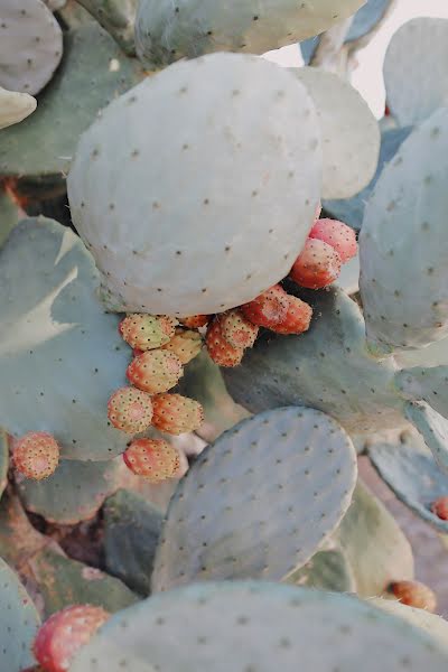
The breadth of the blue-green cactus pad @ (257,501) is about 16.5 centimeters.
In real life, the blue-green cactus pad @ (257,501) is about 27.5 centimeters long.
From the image, the width of the red prickly pear fruit @ (152,459) is estimated at 4.5 centimeters.
The green cactus pad @ (202,199) has a width of 27.7 centimeters.
The red prickly pear fruit @ (152,459) lies at roughly 119.3 centimeters from the camera.
